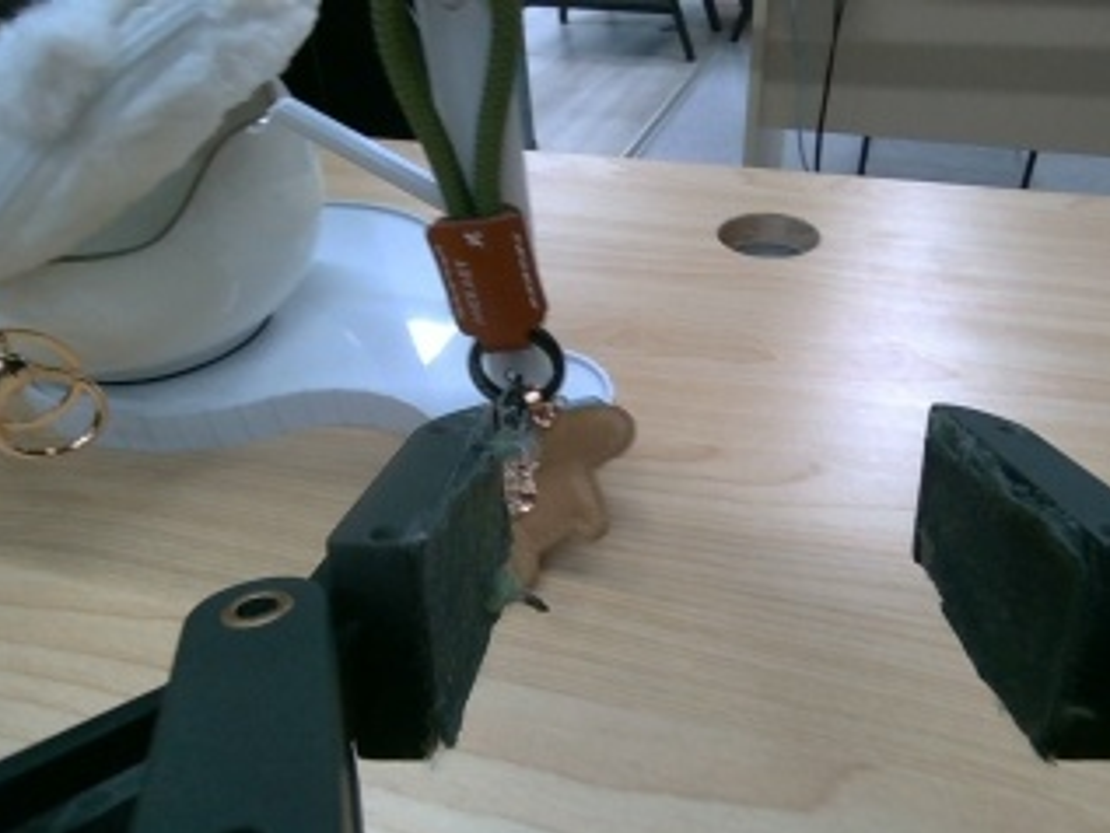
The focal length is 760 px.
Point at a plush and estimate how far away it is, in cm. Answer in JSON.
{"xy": [99, 82], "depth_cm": 16.7}
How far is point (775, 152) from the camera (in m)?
1.418
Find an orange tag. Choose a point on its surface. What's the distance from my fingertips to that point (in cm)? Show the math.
Where the fingertips would meet: at (713, 463), depth: about 11.2 cm
Orange tag: at (481, 246), depth: about 18.4 cm
Ahead = object depth - fingertip depth = 18.4 - 11.2 = 7.2 cm
Right of the fingertips: about -5.0 cm
Down from the fingertips: about -4.8 cm
Straight-line distance = sqrt(ahead^2 + right^2 + down^2) = sqrt(7.2^2 + (-5.0)^2 + (-4.8)^2) = 10.0 cm
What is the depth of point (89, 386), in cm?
21.2
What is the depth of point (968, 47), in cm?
128.2
